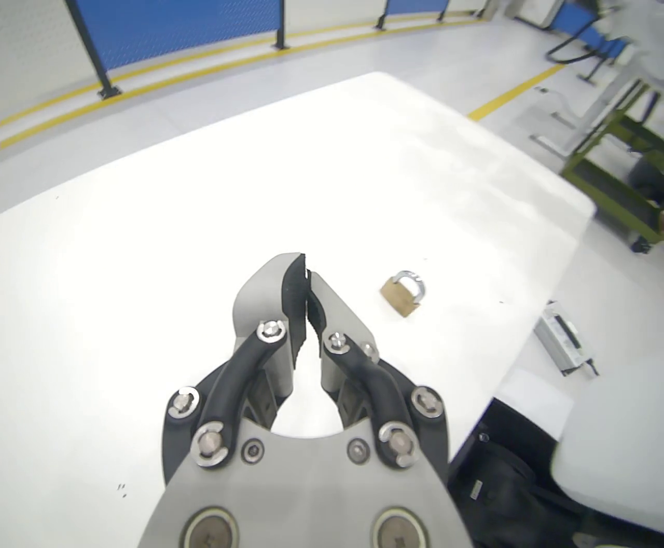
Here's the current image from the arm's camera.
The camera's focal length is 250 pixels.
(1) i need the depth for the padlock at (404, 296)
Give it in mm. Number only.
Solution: 271
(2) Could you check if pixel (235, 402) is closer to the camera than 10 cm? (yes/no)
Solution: Yes
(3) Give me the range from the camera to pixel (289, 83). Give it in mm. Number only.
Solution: 1771
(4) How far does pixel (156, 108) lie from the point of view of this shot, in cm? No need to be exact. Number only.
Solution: 145
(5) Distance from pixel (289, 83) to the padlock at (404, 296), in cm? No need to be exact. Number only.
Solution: 210
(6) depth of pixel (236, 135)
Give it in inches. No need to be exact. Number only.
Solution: 17
